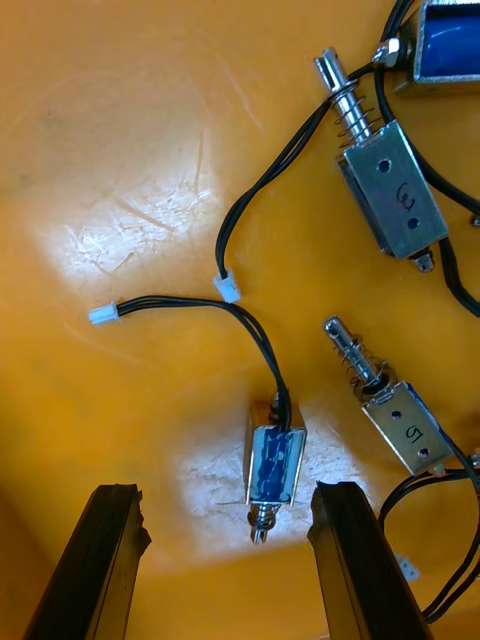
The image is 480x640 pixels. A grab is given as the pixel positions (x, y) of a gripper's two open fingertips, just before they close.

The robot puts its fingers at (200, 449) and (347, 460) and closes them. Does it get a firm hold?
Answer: Yes

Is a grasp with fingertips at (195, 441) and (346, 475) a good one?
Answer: Yes

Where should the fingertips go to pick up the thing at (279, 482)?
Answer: [[216, 445], [333, 453]]

